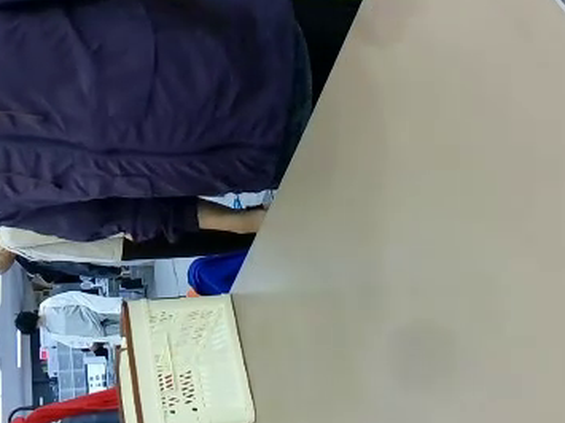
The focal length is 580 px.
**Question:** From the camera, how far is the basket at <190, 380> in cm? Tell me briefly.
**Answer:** The camera is separated from the basket at <190, 380> by 94.7 centimeters.

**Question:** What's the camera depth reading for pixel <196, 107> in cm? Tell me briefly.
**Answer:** Measured from the camera, pixel <196, 107> is 77.9 centimeters away.

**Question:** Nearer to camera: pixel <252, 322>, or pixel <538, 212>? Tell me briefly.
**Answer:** From the camera's viewpoint, the closer of pixel <252, 322> and pixel <538, 212> is pixel <538, 212>.

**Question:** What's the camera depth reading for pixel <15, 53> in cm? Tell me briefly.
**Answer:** Pixel <15, 53> has a depth from the camera of 68.6 centimeters.

